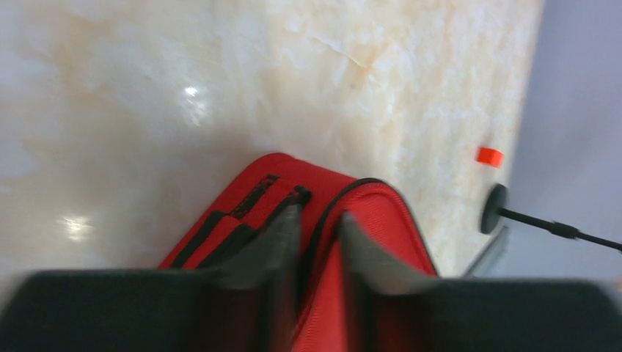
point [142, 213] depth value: 17 centimetres
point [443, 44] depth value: 35 centimetres
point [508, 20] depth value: 47 centimetres
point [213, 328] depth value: 3 centimetres
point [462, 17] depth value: 37 centimetres
